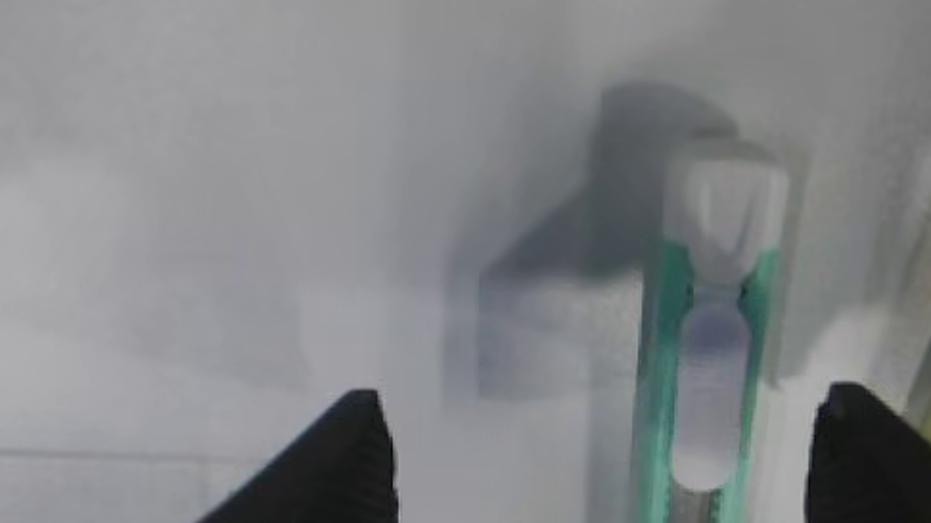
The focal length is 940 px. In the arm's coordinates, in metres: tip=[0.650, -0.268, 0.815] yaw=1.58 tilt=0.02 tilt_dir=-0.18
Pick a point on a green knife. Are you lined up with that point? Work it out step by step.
Green knife: pixel (700, 443)
Spot straight below the gripper: (594, 345)
Offset right in the image ≈ 0.014 m
Offset up in the image ≈ -0.007 m
Image right, in the arm's axes = (cos(yaw), sin(yaw)) = (cos(1.58), sin(1.58)) = (-0.009, 1.000)
Image up, in the arm's axes = (-sin(yaw), cos(yaw)) = (-1.000, -0.009)
Move = offset right × image right + offset up × image up = 0.014 × (-0.009, 1.000) + (-0.007) × (-1.000, -0.009) = (0.007, 0.014) m
New position = tip + move = (0.650, -0.268) + (0.007, 0.014) = (0.657, -0.254) m
Distance to move = √(0.007² + 0.014²) = 0.016 m
Lined up (within 0.02 m)? 0.016 < 0.02, so yes
